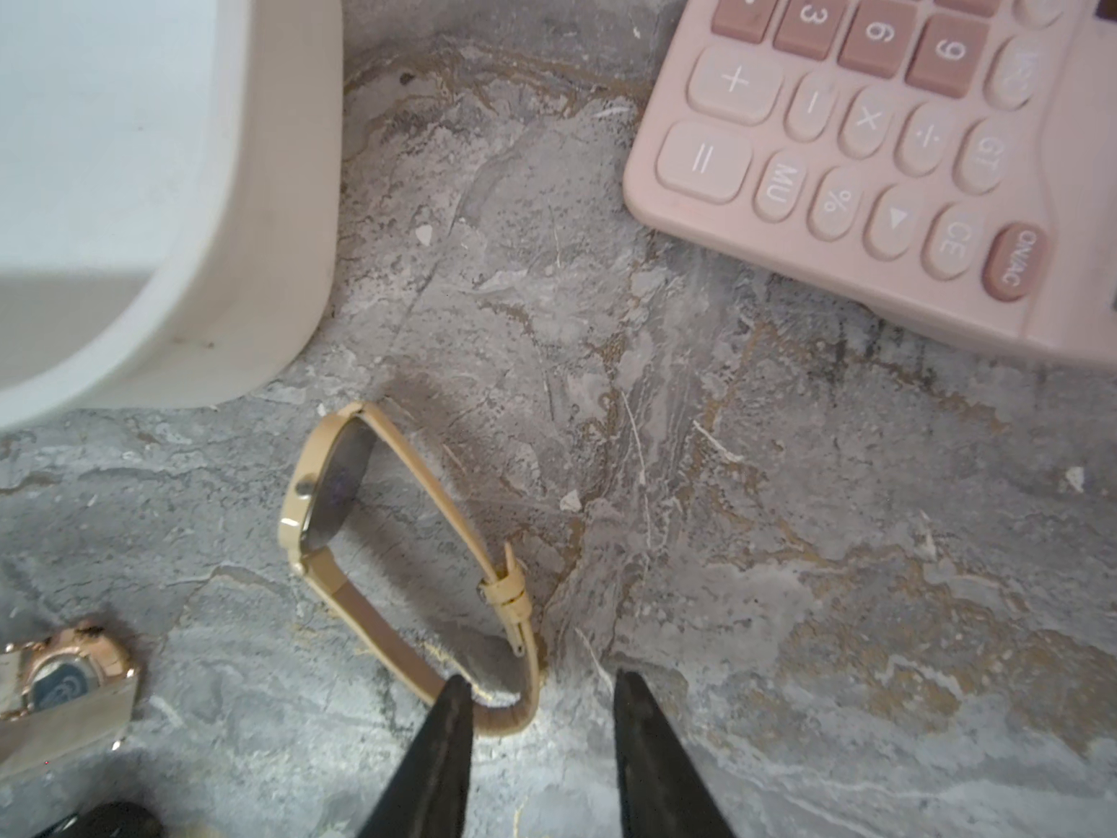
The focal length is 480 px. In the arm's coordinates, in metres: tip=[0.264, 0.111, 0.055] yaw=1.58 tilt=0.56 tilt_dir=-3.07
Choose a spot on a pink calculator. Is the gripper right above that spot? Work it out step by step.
Pink calculator: at (1002, 167)
Going straight down, the gripper lands at: (557, 631)
Gap right in the image: about 0.110 m
Gap up in the image: about 0.113 m
Image right, in the arm's axes = (cos(yaw), sin(yaw)) = (cos(1.58), sin(1.58)) = (-0.009, 1.000)
Image up, in the arm's axes = (-sin(yaw), cos(yaw)) = (-1.000, -0.009)
Move = gap right * image right + gap up * image up = 0.110 * (-0.009, 1.000) + 0.113 * (-1.000, -0.009) = (-0.114, 0.109) m
New position = tip + move = (0.264, 0.111) + (-0.114, 0.109) = (0.150, 0.220) m
Distance to move = sqrt((-0.114)^2 + 0.109^2) = 0.158 m
Lined up (within 0.02 m)? 0.158 >= 0.02, so no
